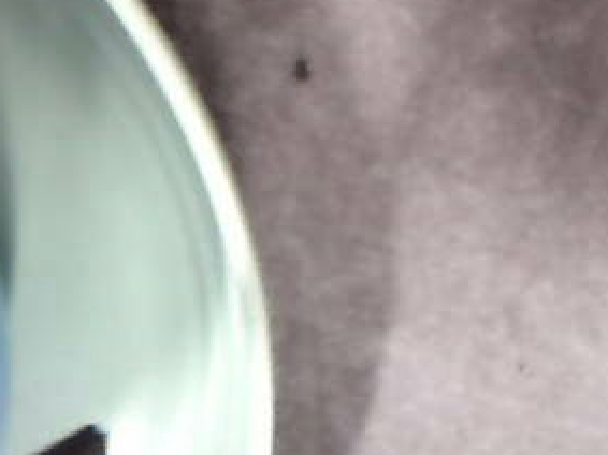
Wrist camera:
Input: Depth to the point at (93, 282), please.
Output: 18.0 centimetres
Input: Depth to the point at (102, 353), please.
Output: 18.3 centimetres
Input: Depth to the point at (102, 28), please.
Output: 16.9 centimetres
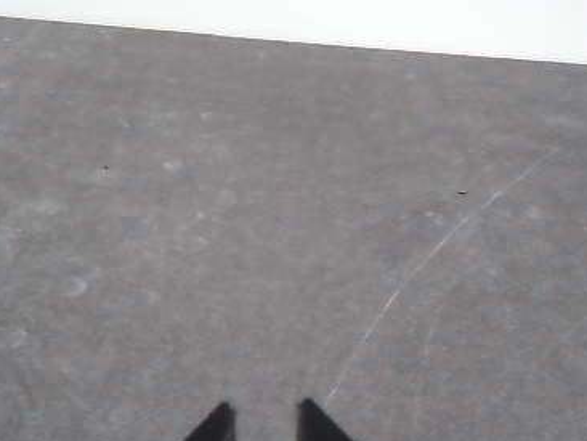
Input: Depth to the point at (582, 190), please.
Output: 49.3 centimetres
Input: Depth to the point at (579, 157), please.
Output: 53.8 centimetres
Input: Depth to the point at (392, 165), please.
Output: 49.7 centimetres
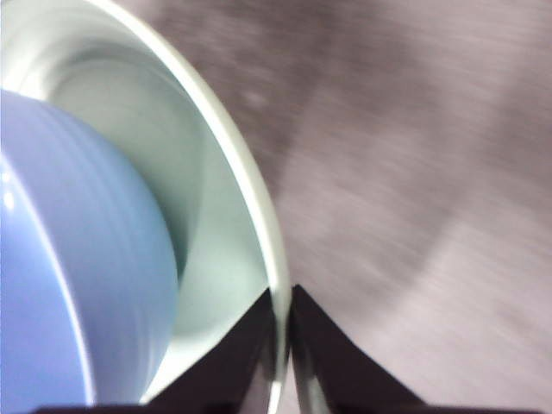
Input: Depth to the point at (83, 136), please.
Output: 11.8 centimetres
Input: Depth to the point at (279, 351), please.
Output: 10.7 centimetres
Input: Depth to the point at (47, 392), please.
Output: 15.7 centimetres
